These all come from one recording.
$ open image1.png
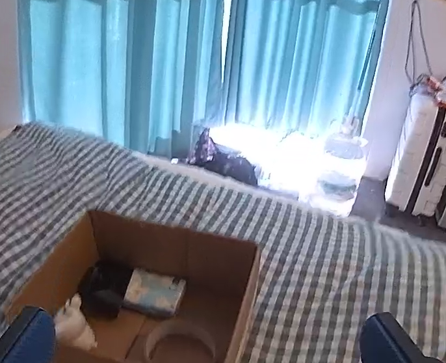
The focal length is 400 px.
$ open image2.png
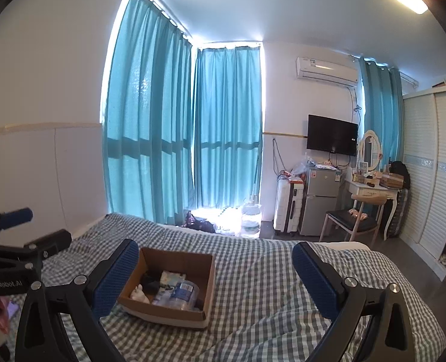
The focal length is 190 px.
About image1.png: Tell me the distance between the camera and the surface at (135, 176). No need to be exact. About 0.7 m from the camera.
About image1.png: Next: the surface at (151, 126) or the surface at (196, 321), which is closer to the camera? Going with the surface at (196, 321).
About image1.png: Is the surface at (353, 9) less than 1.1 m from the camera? No.
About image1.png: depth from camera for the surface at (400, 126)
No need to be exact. Somewhere near 2.2 m.
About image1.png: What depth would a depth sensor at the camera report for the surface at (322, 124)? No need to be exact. Its depth is about 2.4 m.
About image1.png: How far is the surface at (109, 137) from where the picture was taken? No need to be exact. Estimated at 1.5 m.
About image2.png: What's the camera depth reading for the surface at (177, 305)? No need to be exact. About 0.3 m from the camera.
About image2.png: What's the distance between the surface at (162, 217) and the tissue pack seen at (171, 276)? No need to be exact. approx 1.4 m
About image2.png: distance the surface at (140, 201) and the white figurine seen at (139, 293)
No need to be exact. roughly 1.1 m
